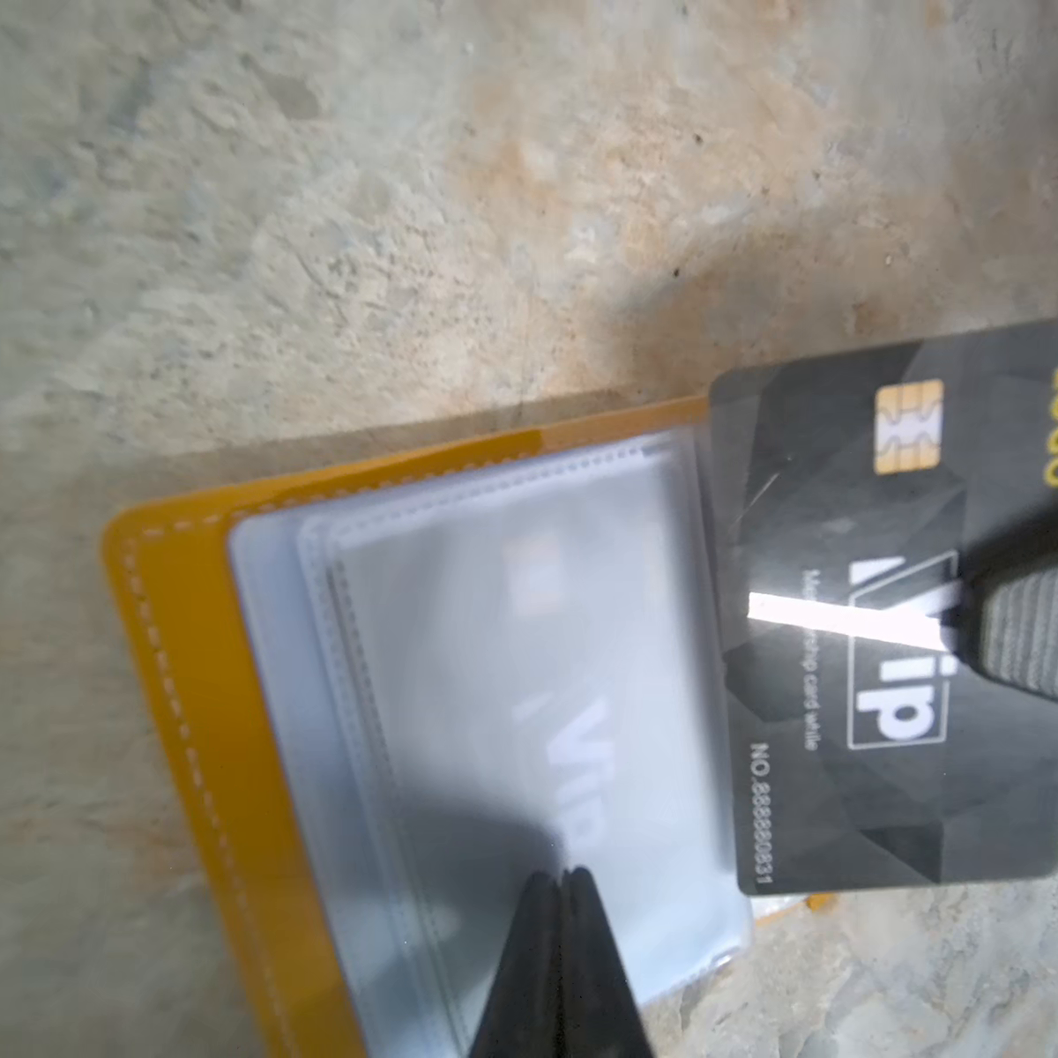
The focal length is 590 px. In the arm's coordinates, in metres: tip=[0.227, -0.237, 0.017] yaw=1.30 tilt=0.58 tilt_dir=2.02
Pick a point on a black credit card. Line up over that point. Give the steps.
Black credit card: pixel (822, 733)
Spot straight below the gripper: (553, 878)
Gap right in the picture ≈ 0.043 m
Gap up in the picture ≈ 0.021 m
Picture right, in the arm's axes = (cos(yaw), sin(yaw)) = (cos(1.30), sin(1.30)) = (0.267, 0.964)
Picture up, in the arm's axes = (-sin(yaw), cos(yaw)) = (-0.964, 0.267)
Move = gap right × picture right + gap up × picture up = 0.043 × (0.267, 0.964) + 0.021 × (-0.964, 0.267) = (-0.009, 0.047) m
New position = tip + move = (0.227, -0.237) + (-0.009, 0.047) = (0.218, -0.190) m
Length of the move = √((-0.009)² + 0.047²) = 0.048 m
Lined up already (within 0.02 m)? 0.048 ≥ 0.02, so no
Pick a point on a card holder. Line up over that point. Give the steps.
Card holder: pixel (180, 644)
Spot straight below the gripper: (553, 878)
Gap right in the picture ≈ -0.050 m
Gap up in the picture ≈ 0.042 m
Picture right, in the arm's axes = (cos(yaw), sin(yaw)) = (cos(1.30), sin(1.30)) = (0.267, 0.964)
Picture up, in the arm's axes = (-sin(yaw), cos(yaw)) = (-0.964, 0.267)
Move = gap right × picture right + gap up × picture up = -0.050 × (0.267, 0.964) + 0.042 × (-0.964, 0.267) = (-0.054, -0.037) m
New position = tip + move = (0.227, -0.237) + (-0.054, -0.037) = (0.173, -0.274) m
Length of the move = √((-0.054)² + (-0.037)²) = 0.065 m
Lined up already (within 0.02 m)? 0.065 ≥ 0.02, so no
